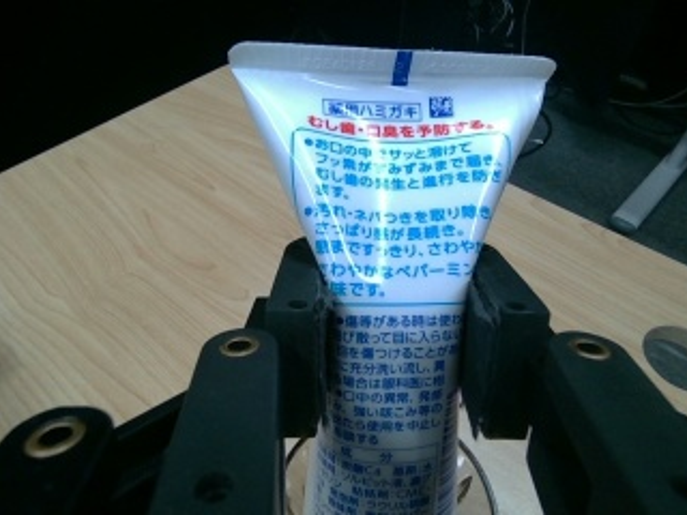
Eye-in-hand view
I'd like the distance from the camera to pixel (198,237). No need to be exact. Somewhere near 382 millimetres.
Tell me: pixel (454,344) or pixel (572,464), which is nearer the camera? Pixel (572,464) is closest.
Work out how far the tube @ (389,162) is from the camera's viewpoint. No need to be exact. Somewhere near 83 millimetres.
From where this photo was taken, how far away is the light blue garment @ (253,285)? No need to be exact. There isn't a light blue garment in this view.
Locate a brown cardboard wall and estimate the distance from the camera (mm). I don't see the brown cardboard wall anywhere in the frame.
